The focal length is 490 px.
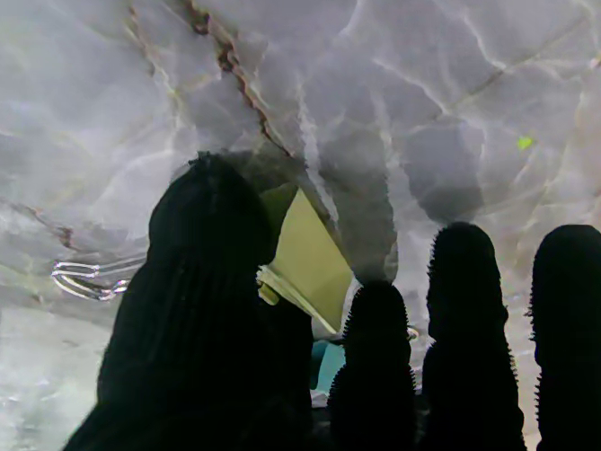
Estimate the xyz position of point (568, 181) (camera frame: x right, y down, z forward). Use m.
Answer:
(0.069, -0.012, 0.119)

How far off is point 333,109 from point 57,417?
0.981 feet

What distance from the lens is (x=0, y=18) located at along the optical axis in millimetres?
86

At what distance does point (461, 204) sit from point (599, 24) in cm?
5.6

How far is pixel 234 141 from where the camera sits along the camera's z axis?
109 mm

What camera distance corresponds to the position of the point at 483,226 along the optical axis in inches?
5.39

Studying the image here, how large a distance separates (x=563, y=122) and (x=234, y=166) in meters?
0.074

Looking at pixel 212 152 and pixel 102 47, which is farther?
pixel 212 152

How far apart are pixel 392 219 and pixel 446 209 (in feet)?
0.049

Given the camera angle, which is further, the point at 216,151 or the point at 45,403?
the point at 45,403

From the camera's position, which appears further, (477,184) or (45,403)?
(45,403)

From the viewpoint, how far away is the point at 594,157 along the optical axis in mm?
110

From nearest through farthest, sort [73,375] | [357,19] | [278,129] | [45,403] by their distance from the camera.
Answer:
[357,19] < [278,129] < [73,375] < [45,403]

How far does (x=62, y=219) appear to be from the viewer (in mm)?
134

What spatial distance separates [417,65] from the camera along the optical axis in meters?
0.090

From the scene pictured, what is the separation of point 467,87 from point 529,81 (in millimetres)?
12

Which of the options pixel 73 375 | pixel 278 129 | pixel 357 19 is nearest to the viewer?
pixel 357 19

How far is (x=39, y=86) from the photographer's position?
0.098 metres

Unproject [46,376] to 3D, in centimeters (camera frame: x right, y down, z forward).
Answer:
(-11.6, 7.1, 24.7)

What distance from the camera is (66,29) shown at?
8.7 cm

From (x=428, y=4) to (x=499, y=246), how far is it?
8.9 cm

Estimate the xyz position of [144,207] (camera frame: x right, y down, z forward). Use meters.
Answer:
(-0.037, -0.004, 0.129)

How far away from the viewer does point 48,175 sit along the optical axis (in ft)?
0.391
